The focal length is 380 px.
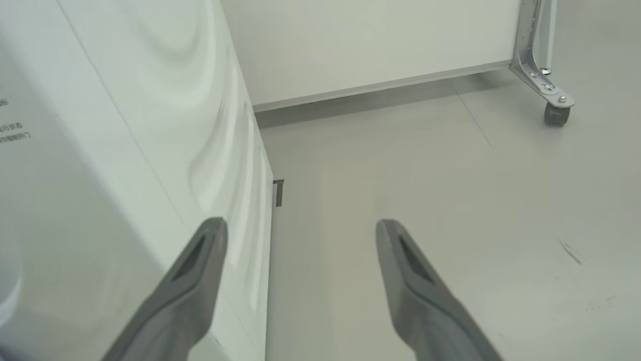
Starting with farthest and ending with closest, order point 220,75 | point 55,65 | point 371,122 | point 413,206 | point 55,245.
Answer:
point 371,122 > point 413,206 > point 220,75 > point 55,245 > point 55,65

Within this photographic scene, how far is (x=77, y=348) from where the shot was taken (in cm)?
33.1

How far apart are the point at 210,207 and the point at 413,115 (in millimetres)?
610

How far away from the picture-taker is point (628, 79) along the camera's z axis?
2.788 feet

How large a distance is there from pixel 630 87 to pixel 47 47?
1.006 metres

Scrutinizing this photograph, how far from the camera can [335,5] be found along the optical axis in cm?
73.0

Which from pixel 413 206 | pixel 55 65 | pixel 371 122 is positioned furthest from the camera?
pixel 371 122

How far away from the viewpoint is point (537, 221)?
60.7 cm

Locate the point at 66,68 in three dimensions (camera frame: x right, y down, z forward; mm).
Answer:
(-134, -59, 191)

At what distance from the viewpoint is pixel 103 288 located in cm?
27.3

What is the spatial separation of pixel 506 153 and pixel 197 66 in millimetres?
577

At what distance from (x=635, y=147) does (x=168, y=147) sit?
76.7 centimetres

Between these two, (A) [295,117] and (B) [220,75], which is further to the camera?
(A) [295,117]

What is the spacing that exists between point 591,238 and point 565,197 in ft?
0.273

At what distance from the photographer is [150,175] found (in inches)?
10.40

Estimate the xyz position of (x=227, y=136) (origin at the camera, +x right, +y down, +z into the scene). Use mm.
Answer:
(-117, -55, 470)

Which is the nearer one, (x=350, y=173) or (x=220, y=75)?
(x=220, y=75)

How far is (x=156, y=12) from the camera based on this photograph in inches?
12.35

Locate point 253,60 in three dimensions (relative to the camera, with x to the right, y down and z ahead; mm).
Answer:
(-138, -242, 775)

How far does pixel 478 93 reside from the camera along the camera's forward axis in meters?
0.898

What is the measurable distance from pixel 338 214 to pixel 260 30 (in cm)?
38.1

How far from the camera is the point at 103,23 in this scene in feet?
0.756
